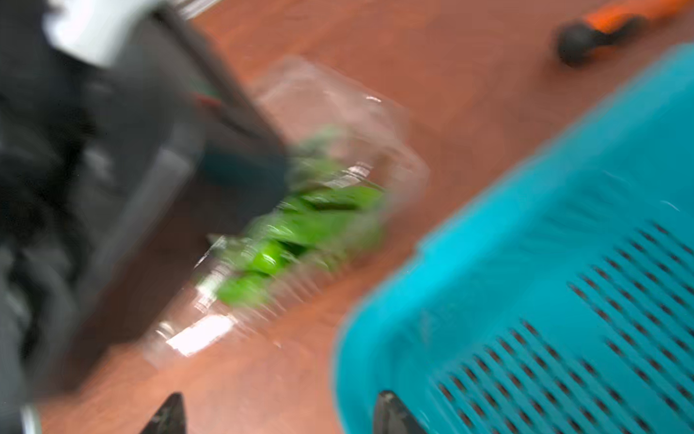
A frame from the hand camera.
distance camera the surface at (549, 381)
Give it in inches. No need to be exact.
8 in
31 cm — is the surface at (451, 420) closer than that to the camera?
yes
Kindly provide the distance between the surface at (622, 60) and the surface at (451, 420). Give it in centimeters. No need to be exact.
28 cm
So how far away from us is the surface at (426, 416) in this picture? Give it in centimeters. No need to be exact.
20 cm
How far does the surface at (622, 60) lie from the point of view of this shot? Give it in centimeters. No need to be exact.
29 cm
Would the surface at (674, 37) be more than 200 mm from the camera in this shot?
yes
